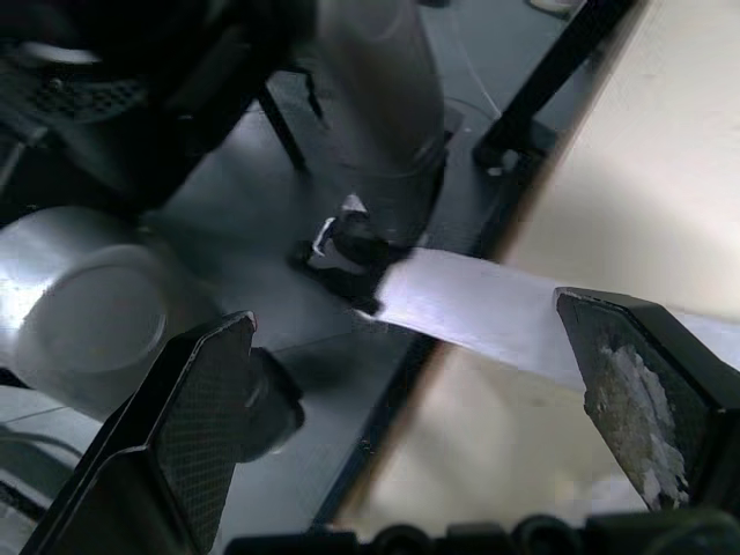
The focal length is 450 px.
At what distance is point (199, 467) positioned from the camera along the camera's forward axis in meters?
0.074

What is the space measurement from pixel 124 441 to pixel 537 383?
0.306 ft

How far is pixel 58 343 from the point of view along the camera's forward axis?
17.8 cm

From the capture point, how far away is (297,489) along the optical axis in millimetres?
728

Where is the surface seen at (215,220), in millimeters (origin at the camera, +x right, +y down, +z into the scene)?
(-295, -111, 862)

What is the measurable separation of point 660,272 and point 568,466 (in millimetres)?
60

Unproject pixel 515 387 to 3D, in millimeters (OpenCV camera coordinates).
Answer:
(37, 28, 114)

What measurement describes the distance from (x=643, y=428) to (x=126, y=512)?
0.254 feet

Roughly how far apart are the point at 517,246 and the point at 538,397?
4.0 centimetres

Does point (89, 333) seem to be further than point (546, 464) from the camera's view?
Yes

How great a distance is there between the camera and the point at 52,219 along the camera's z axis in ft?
0.617

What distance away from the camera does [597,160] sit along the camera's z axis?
0.434ft

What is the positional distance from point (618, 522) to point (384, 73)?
0.965 ft

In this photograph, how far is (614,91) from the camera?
0.138m

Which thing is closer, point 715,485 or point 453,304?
point 715,485

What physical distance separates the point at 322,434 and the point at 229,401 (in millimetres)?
711

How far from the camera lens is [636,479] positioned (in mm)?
74

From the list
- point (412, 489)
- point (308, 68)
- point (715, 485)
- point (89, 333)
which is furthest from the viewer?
point (308, 68)

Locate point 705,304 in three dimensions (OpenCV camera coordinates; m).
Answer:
(0.094, 0.007, 0.125)

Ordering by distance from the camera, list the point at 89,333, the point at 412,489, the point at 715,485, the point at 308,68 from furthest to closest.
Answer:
the point at 308,68 > the point at 89,333 > the point at 412,489 > the point at 715,485

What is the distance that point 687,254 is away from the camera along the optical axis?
0.419ft

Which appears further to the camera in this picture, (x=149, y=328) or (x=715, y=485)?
(x=149, y=328)

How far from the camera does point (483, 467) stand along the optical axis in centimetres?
11.2
